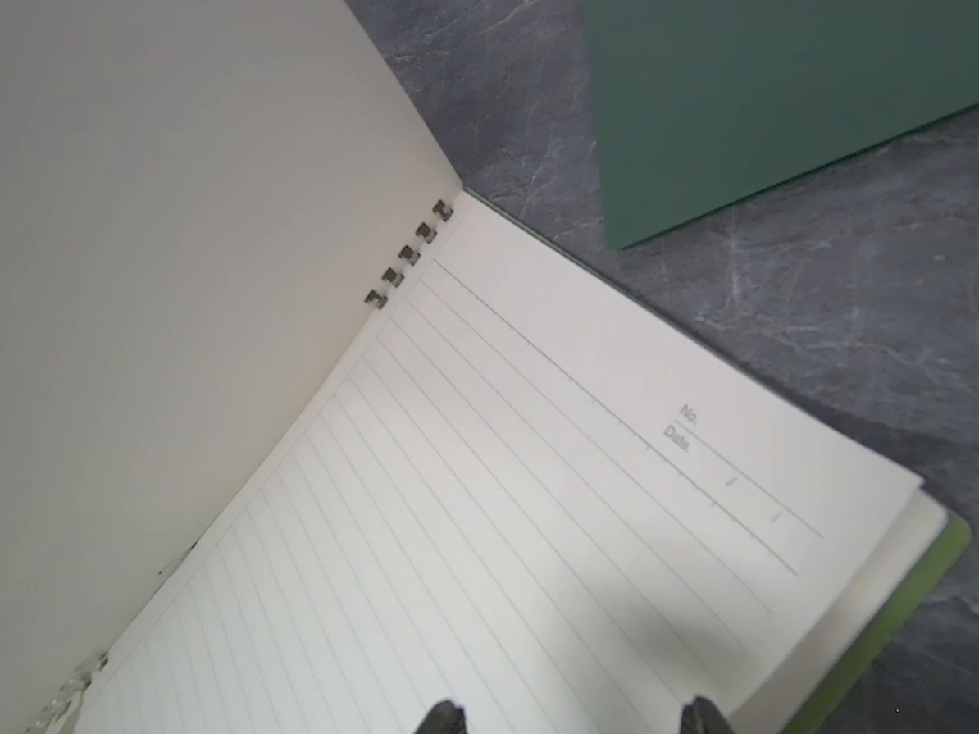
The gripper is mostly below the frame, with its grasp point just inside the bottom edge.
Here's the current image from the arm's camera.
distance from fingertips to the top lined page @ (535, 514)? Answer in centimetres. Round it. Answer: 5
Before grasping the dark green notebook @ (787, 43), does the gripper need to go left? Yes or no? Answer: no
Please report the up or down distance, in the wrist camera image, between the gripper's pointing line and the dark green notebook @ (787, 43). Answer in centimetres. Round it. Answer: up by 11
